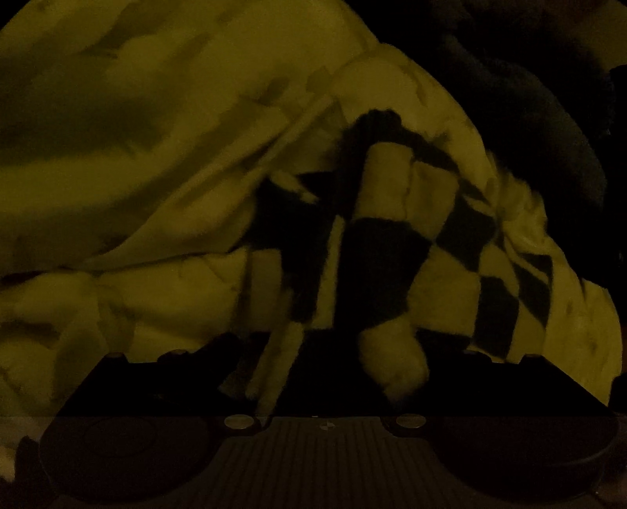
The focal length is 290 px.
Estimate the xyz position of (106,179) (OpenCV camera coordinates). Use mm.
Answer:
(-104, -40, 110)

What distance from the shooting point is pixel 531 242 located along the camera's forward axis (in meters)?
0.30

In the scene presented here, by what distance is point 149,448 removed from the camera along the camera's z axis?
0.04 metres

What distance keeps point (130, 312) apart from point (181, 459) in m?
0.12

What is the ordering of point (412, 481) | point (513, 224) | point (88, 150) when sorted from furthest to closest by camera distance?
point (513, 224), point (88, 150), point (412, 481)

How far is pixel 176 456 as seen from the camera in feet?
0.14

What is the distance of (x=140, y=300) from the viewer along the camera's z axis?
134mm

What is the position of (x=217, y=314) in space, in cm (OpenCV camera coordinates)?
(-5.5, 2.7, 14.6)

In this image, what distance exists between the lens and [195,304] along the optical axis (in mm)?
142

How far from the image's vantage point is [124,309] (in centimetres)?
13.1

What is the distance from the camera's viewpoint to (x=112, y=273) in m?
0.13

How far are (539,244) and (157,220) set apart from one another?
401 millimetres

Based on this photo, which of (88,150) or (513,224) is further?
(513,224)

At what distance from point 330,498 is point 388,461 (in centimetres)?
1.5

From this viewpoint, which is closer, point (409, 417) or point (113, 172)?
point (409, 417)

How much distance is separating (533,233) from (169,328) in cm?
39.5

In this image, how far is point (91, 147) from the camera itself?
0.333ft
